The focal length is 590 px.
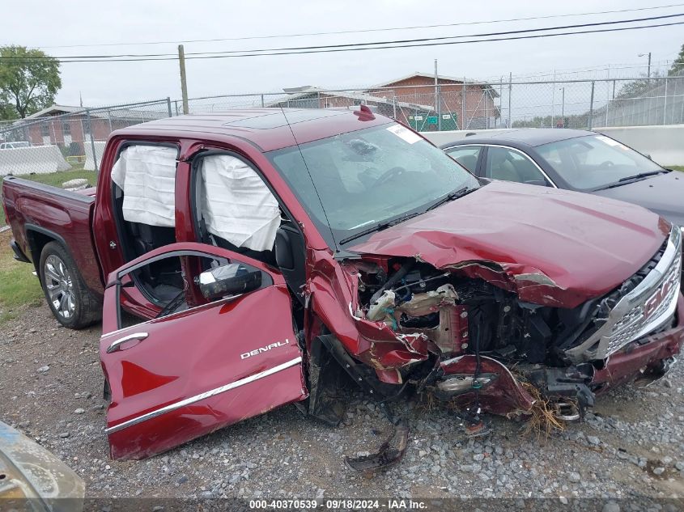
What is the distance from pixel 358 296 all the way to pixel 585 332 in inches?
44.8

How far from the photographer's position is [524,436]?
10.6 ft

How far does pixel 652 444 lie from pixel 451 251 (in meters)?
1.53

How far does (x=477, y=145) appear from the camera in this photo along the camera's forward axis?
22.3 ft

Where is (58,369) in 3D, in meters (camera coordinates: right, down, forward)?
(-2.33, 0.93, 4.83)

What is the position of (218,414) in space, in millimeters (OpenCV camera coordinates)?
(-673, 862, 3186)

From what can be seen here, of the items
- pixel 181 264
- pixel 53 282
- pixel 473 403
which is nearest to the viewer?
pixel 473 403

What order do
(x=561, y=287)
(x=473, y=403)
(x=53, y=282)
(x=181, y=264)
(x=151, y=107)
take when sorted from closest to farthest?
(x=561, y=287) → (x=473, y=403) → (x=181, y=264) → (x=53, y=282) → (x=151, y=107)

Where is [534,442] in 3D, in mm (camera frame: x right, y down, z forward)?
(1046, 1015, 3182)

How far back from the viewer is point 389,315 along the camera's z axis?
2984mm

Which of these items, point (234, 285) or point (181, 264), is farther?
point (181, 264)

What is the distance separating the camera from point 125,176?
4574 millimetres

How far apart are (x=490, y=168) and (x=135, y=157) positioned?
3.83 metres

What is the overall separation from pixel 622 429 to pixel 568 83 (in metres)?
12.7

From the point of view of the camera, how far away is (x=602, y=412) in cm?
344

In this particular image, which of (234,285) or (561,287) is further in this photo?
(234,285)

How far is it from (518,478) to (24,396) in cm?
357

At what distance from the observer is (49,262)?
563 centimetres

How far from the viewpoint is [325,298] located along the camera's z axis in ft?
10.3

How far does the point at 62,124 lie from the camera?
19219 millimetres

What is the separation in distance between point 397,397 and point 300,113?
2.35 m

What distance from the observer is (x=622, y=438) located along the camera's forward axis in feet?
10.5

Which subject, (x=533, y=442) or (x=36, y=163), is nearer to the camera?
(x=533, y=442)
